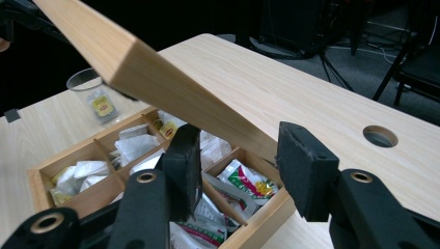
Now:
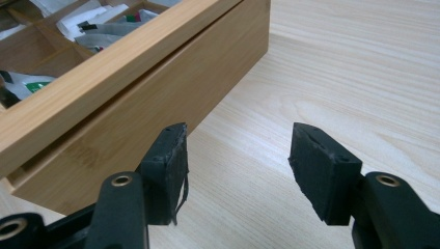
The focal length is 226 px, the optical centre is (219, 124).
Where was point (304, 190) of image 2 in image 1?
on the gripper
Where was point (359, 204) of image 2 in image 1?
on the gripper
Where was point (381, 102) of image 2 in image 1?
out of view
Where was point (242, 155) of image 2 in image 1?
out of view
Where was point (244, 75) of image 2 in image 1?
[270, 237]
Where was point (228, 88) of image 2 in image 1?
out of view
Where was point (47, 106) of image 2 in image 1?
out of view
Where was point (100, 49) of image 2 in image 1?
hidden
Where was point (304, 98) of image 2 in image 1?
out of view
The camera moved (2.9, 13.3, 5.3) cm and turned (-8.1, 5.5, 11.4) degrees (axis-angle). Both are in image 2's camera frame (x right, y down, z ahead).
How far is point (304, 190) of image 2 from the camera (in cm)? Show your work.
Match in image 1: it moves with the camera, so can't triangulate
Estimated depth ≈ 8.8 cm
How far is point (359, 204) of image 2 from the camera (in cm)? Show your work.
Match in image 1: it moves with the camera, so can't triangulate
Estimated depth ≈ 6.7 cm
